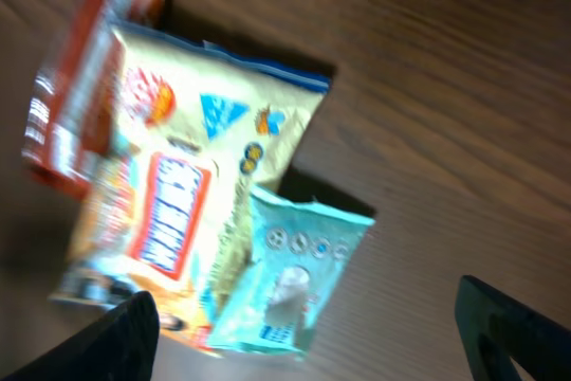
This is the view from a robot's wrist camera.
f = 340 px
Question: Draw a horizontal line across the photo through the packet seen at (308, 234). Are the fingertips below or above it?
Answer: below

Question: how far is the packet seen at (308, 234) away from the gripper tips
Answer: 12.7 cm

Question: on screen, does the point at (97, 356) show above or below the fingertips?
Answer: below

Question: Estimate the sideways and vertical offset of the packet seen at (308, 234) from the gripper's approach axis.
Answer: right: 0.6 cm and down: 4.7 cm

